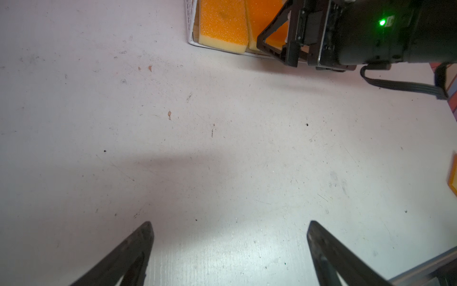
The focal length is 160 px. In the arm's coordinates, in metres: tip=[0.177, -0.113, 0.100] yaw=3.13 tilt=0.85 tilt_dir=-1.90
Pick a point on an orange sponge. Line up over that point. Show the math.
Orange sponge: pixel (222, 29)
Going straight down, the gripper lands at: (200, 216)
Gap right in the image: about 0.012 m
Gap up in the image: about 0.223 m
Image right, in the arm's axes = (cos(yaw), sin(yaw)) = (cos(3.13), sin(3.13)) = (-1.000, 0.012)
Image up, in the arm's axes = (-sin(yaw), cos(yaw)) = (-0.012, -1.000)
Move = gap right * image right + gap up * image up = 0.012 * (-1.000, 0.012) + 0.223 * (-0.012, -1.000) = (-0.015, -0.223) m
Target = tip + move = (0.177, -0.113) + (-0.015, -0.223) = (0.162, -0.336) m
Distance to move = sqrt((-0.015)^2 + (-0.223)^2) = 0.224 m
Lined up already (within 0.02 m)? 0.224 >= 0.02, so no
